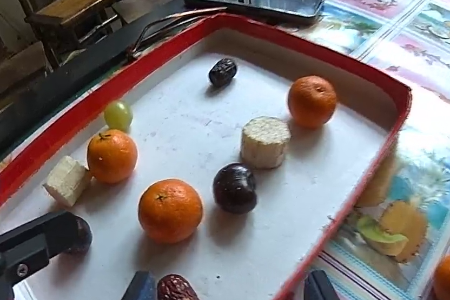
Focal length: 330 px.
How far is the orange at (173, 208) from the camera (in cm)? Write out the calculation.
Actual size ≈ 3.5 cm
Edges: (142, 227), (198, 194)
Size in pixels = √((198 − 142)² + (227 − 194)²) = 65 px
Depth = focal length × actual size ÷ size in pixels = 330 × 3.5 ÷ 65 = 17.8 cm
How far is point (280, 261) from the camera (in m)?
0.182
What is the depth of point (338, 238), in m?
0.189
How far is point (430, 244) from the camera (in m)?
0.178
